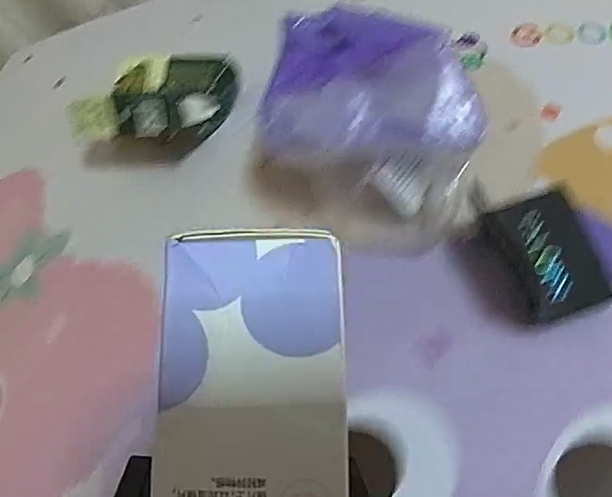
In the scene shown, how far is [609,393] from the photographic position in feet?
0.633

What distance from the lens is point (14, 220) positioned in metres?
0.380

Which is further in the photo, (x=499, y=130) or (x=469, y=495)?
(x=499, y=130)

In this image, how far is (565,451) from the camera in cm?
18.6

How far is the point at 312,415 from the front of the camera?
0.313 feet

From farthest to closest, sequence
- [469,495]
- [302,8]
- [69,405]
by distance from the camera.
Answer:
1. [302,8]
2. [69,405]
3. [469,495]

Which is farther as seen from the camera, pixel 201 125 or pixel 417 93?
pixel 201 125

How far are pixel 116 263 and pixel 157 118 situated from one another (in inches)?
3.59

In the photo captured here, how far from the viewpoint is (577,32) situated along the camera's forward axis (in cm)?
29.9

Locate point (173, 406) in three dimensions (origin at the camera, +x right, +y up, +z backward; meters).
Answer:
(-0.023, -0.028, -0.096)

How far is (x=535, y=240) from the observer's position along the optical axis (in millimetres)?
222

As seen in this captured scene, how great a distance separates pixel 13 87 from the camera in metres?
0.523

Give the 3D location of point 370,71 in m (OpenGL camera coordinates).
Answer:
(0.029, 0.079, -0.244)

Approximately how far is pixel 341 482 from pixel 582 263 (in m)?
0.165

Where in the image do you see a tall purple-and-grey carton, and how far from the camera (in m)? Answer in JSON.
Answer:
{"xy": [250, 441], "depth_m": 0.093}

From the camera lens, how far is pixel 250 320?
102 mm

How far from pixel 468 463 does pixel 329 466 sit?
126mm

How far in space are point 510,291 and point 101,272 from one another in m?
0.221
